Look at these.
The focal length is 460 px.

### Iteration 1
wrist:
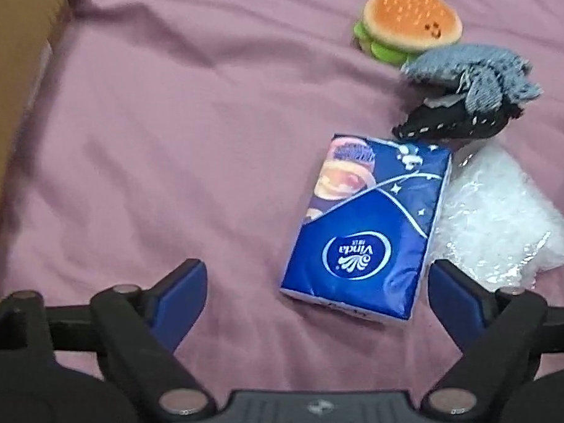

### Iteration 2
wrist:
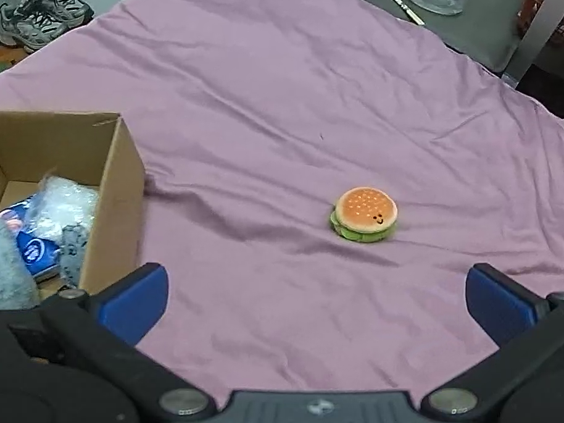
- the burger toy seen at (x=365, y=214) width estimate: 6 centimeters.
